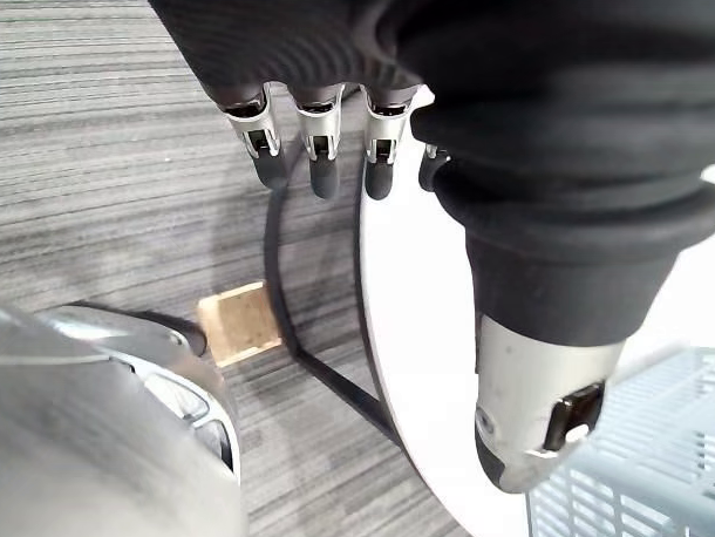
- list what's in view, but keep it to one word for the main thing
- Hand
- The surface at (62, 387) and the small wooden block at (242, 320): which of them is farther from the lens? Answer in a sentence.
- Measured from the camera, the farther of the surface at (62, 387) and the small wooden block at (242, 320) is the small wooden block at (242, 320).
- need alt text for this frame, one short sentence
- Robot hand with black and silver fingers above a white curved-edge table and a grey streaked floor.
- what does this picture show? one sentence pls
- A wrist camera view of a robot hand over a white tabletop with a pale blue slatted plastic basket on it, with a tan square object and a shiny silver object over the grey floor side.
